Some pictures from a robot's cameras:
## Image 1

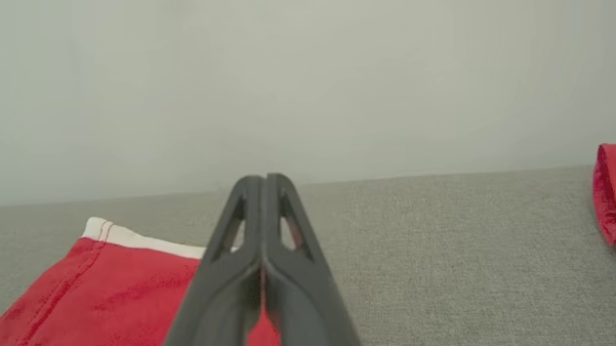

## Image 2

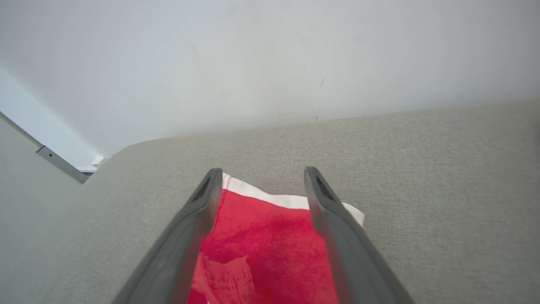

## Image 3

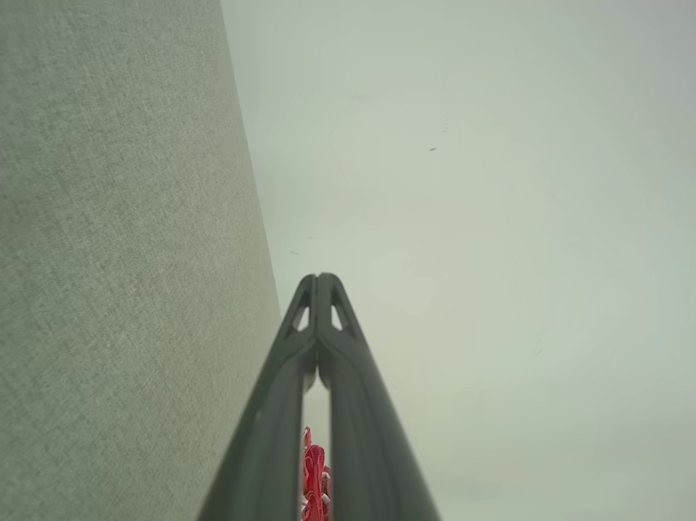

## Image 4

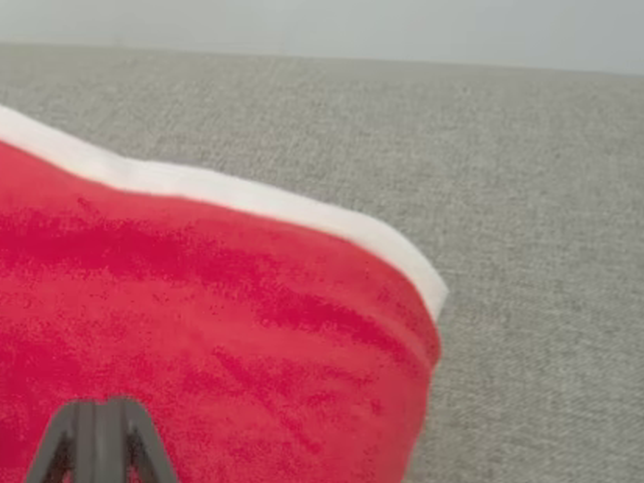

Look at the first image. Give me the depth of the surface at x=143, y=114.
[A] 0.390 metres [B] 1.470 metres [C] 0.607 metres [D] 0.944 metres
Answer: C
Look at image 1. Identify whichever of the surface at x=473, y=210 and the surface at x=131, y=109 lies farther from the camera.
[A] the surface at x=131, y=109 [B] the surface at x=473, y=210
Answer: A
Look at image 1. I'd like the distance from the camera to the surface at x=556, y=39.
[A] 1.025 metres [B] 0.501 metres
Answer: B
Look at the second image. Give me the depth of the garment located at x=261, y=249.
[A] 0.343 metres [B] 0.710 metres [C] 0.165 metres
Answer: C
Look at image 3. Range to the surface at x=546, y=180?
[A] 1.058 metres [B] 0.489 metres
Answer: B
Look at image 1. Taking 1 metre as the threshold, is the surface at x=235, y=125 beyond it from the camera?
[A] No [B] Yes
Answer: A
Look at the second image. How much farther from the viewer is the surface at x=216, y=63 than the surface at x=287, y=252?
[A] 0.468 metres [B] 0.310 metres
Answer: B
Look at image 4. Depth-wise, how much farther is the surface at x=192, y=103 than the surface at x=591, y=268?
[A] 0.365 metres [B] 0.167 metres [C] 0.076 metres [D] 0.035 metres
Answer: C
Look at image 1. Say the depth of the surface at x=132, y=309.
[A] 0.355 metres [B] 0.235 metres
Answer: B
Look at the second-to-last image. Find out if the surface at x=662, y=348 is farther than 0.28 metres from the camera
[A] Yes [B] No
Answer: A
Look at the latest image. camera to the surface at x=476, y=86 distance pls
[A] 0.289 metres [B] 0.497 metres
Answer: A
